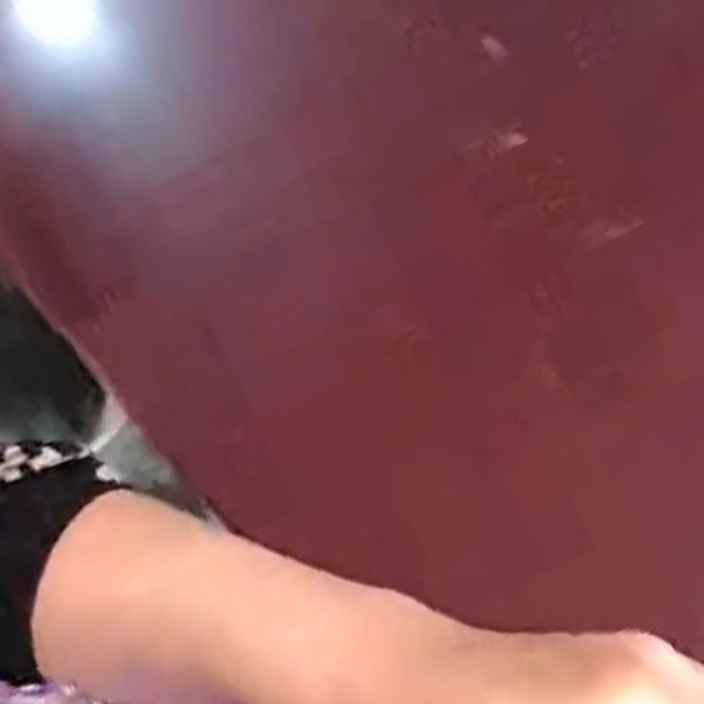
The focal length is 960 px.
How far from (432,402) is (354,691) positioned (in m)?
0.543

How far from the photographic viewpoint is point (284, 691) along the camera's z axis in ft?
0.875

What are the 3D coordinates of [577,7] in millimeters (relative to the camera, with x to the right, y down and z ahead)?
(128, -196, 537)

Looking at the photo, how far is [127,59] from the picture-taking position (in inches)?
25.51

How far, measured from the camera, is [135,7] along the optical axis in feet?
2.028

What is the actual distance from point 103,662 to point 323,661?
66 millimetres

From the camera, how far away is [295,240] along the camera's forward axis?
2.598ft

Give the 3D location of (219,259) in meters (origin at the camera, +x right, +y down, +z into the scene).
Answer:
(-0.111, -0.079, 0.801)

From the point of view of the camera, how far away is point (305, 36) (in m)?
0.664

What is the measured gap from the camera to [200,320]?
32.90 inches

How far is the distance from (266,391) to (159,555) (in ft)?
1.833

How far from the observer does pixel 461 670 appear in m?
0.249

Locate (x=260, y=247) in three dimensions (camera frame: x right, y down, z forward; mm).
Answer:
(-76, -88, 795)

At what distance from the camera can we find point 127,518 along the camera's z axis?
320 millimetres

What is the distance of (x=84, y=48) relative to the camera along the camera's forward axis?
2.056 ft
